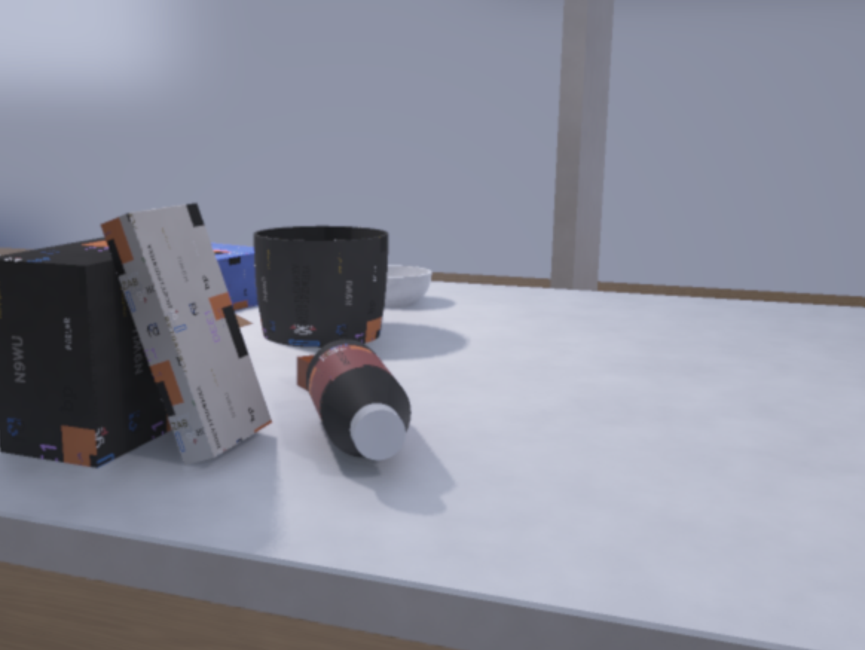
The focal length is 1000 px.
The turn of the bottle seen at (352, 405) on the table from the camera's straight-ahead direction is 14 deg.
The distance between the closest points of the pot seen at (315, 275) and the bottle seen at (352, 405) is 204 mm.
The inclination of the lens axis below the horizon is 12 deg.
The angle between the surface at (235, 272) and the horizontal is 90 deg.
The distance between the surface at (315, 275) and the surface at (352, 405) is 315 mm.
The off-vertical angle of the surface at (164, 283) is 20 deg.
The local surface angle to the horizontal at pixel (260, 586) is 90 deg.
